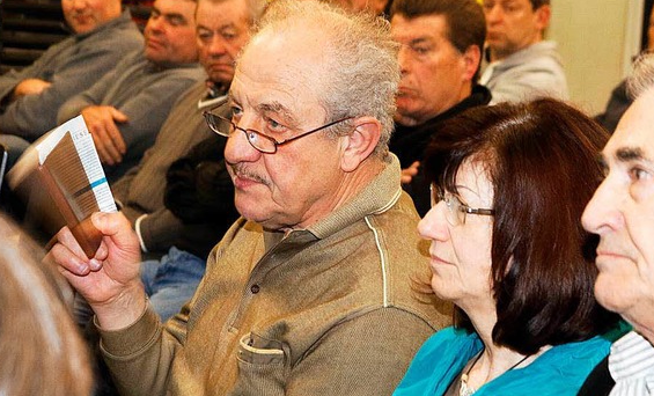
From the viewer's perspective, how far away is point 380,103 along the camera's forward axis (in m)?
2.53

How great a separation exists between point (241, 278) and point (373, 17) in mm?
646

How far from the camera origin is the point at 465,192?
2.08 m

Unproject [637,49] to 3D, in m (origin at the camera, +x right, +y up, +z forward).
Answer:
(1.83, 0.88, 6.94)

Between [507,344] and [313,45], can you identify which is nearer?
[507,344]

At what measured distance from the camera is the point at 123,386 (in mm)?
2666

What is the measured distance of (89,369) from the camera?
1178mm

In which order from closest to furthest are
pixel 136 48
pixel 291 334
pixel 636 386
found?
pixel 636 386 → pixel 291 334 → pixel 136 48

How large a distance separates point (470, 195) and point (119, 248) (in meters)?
0.82

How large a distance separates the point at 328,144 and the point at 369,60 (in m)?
0.20

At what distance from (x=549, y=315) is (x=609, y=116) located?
3.15 metres

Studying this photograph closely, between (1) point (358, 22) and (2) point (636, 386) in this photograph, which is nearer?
(2) point (636, 386)

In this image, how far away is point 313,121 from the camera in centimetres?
247

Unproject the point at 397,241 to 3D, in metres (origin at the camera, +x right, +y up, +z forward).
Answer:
(0.15, -0.09, 2.42)

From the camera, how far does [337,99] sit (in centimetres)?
247

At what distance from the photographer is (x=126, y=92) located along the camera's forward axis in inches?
218

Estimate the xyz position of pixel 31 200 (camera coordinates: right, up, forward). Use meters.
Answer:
(-0.64, -0.01, 2.55)

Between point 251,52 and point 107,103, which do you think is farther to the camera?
point 107,103

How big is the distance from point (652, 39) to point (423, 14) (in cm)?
198

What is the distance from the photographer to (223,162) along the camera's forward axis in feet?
12.9

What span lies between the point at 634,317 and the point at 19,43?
6.69m

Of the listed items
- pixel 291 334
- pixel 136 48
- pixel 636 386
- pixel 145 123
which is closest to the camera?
pixel 636 386

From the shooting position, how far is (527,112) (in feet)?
6.87
